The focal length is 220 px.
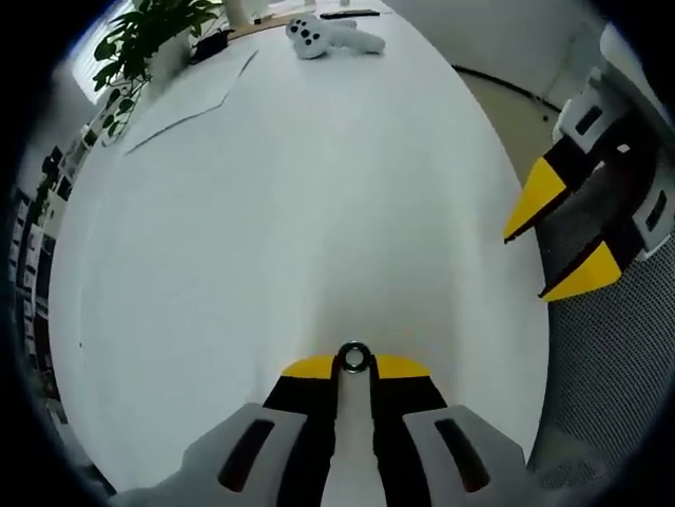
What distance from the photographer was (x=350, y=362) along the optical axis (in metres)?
0.12

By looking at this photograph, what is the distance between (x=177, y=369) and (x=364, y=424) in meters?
0.15

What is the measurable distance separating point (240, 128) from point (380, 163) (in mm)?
154

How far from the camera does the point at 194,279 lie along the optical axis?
0.470ft

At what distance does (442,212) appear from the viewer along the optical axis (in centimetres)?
14.9

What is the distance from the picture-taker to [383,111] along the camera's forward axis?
0.18 m

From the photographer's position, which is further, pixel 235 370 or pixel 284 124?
pixel 284 124

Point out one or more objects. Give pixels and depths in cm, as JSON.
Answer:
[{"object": "washer", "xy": [353, 359], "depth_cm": 12.5}]

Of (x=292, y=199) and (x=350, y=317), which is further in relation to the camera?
(x=292, y=199)

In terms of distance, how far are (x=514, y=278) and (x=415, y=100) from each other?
0.20 meters

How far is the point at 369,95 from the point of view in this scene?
7.50 inches

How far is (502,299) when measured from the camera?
129mm

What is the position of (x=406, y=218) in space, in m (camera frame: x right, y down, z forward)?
(0.039, -0.026, 0.149)

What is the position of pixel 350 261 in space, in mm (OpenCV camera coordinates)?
(1, 3, 142)

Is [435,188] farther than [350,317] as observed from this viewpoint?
Yes

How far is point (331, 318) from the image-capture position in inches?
5.23

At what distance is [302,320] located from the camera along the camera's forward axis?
0.13 metres

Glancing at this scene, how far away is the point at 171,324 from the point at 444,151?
274 mm
